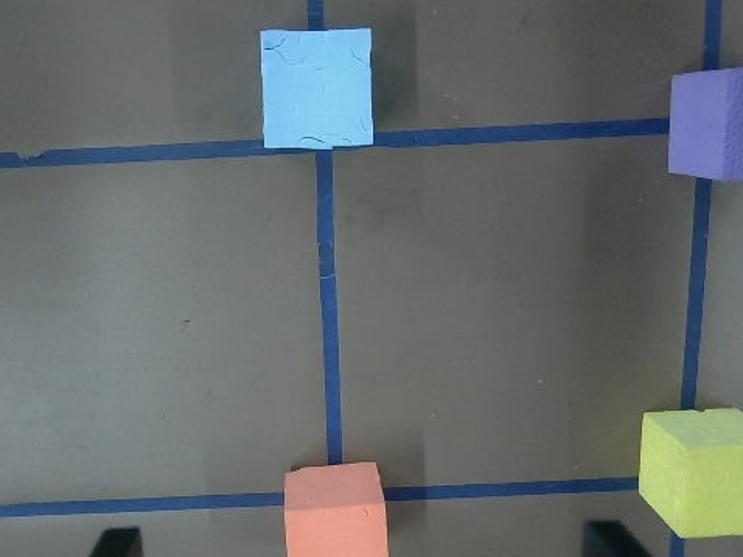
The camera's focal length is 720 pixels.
sideways move needed to align with the pale blue foam cube at pixel <317, 70> (centimeters)?

Probably 0.6 cm to the left.

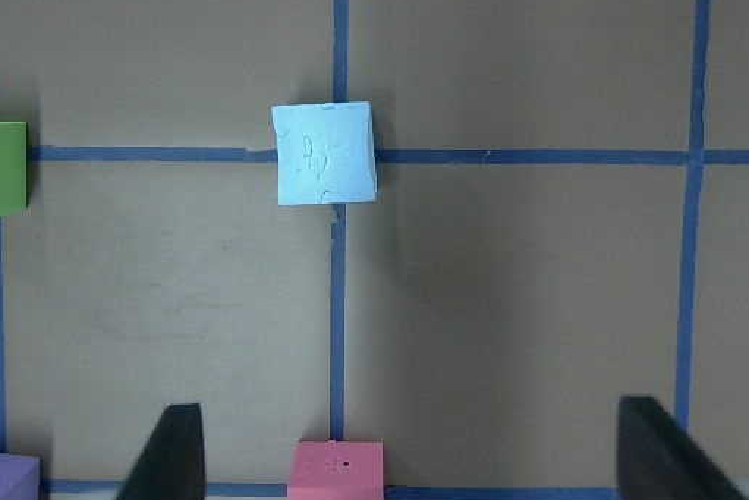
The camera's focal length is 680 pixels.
sideways move needed to align with the pale blue foam cube at pixel <324, 140> (centimeters)?

Probably 3.1 cm to the left.

